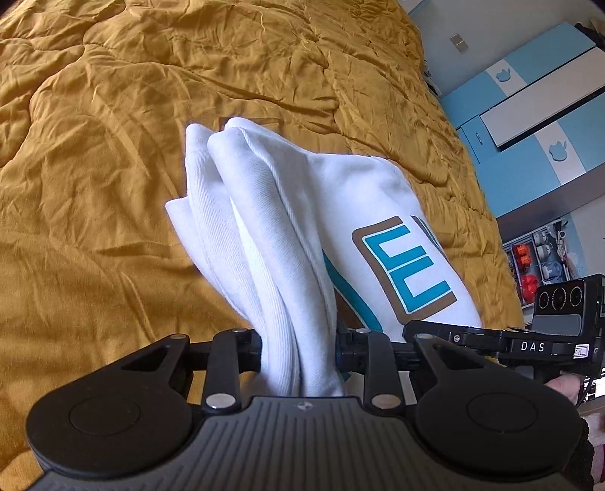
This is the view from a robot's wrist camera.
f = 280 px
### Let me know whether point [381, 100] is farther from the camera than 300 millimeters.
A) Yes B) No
A

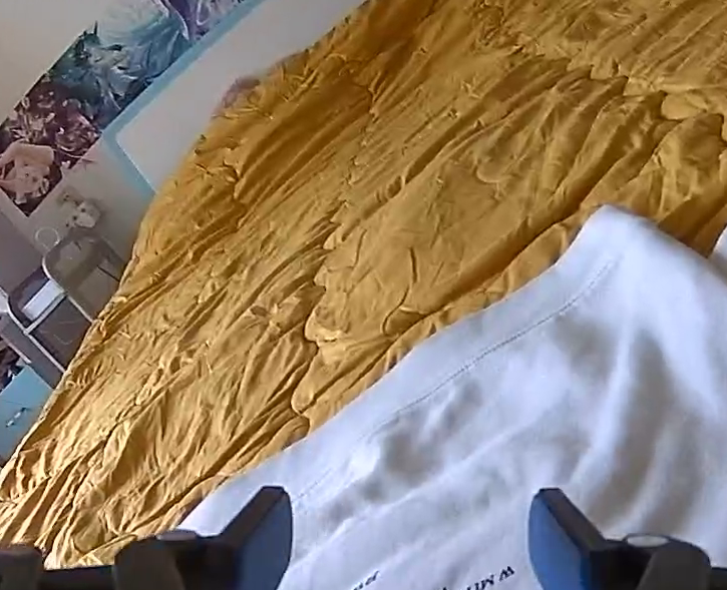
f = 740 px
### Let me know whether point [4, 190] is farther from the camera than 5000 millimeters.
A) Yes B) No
B

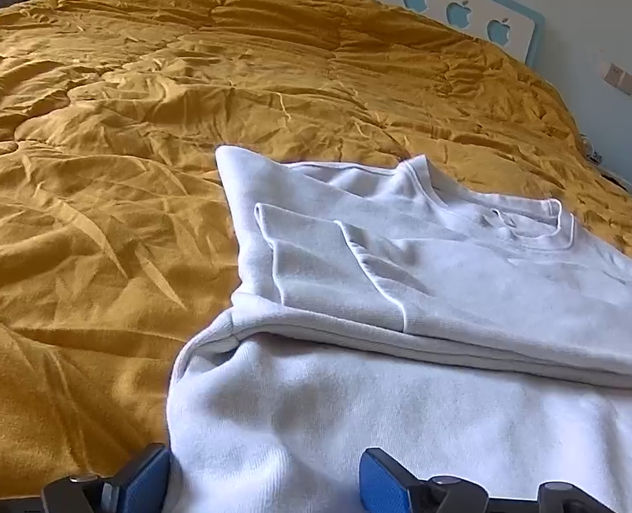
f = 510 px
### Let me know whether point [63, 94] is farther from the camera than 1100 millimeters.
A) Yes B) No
B

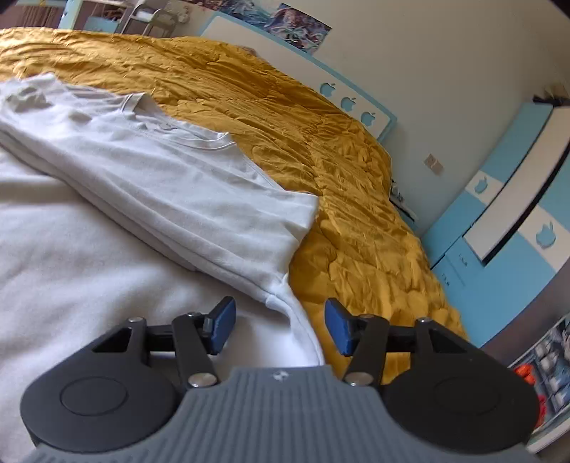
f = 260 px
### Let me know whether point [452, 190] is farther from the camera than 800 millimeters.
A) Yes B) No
A

